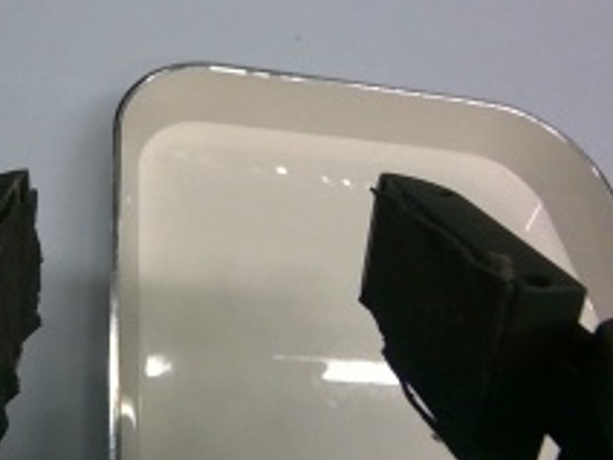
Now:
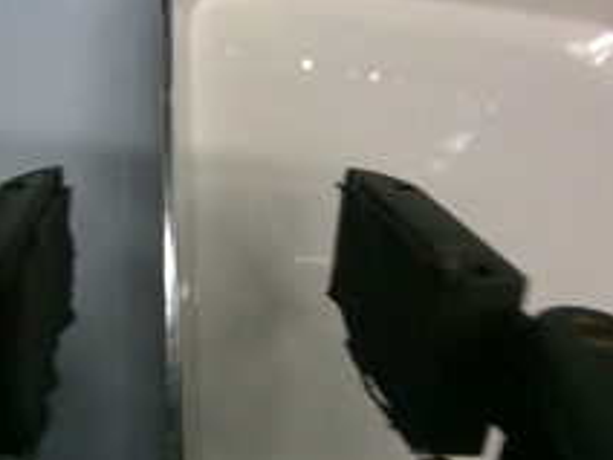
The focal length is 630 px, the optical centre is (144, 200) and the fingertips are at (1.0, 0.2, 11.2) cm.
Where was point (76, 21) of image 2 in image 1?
[48, 162]
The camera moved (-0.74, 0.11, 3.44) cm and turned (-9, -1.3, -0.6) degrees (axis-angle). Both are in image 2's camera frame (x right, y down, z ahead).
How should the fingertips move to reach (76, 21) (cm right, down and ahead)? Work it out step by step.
Match in image 1: (48, 162)
Lens distortion: small
Corrected for the turn = (48, 162) rotated by (9, 1.3, 0.6) degrees = (62, 60)
Parallax in y = 60 − 21 = 39 px
Pixels from centre = 60 − 200 = -140 px
Depth = (focal length × move down − pixels from centre × move ahead) ÷ parallax = (630 × 0.11 − (-140) × 3.44) ÷ 39 = (69.3 − (-481.6)) ÷ 39 = 550.9 ÷ 39 = 14.1 cm
Right of the camera = (x − centre x) × depth ÷ focal length = (76 − 144) × 14.1 ÷ 630 = -1.5 cm
Down from the camera = (y − centre y) × depth ÷ focal length = (21 − 200) × 14.1 ÷ 630 = -4.0 cm
From the fingertips = (right, down, depth) − fingertips = (-1.5, -4.0, 14.1) − (1.0, 0.2, 11.2) = (-2.5, -4.2, 2.9) cm
Between the fingers? no
